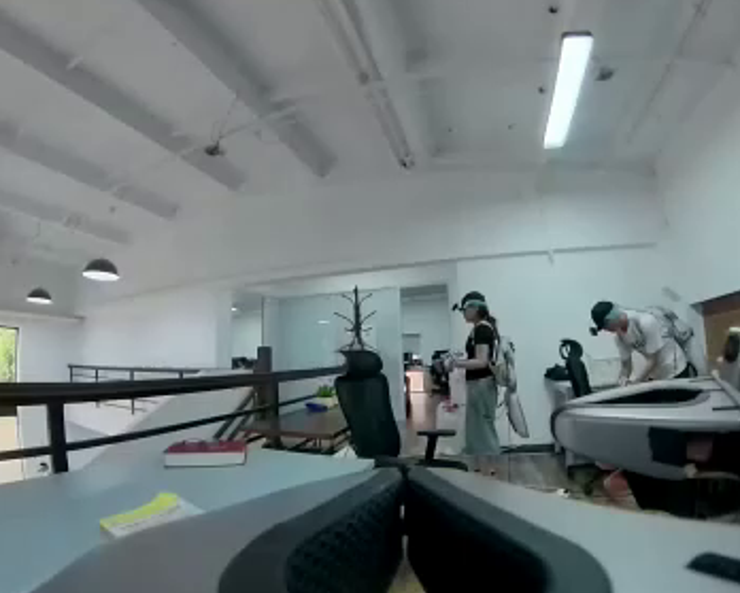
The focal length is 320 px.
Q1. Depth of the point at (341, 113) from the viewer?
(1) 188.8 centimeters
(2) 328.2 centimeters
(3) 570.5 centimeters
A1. 2

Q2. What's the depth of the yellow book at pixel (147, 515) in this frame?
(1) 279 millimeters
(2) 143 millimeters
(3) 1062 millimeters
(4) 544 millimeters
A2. 4

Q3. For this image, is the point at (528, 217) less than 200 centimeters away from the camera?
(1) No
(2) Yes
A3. 1

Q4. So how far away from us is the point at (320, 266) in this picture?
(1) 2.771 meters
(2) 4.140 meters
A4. 2

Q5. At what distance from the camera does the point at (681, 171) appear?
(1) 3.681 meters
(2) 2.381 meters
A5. 2

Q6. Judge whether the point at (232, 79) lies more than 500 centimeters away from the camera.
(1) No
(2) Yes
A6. 1

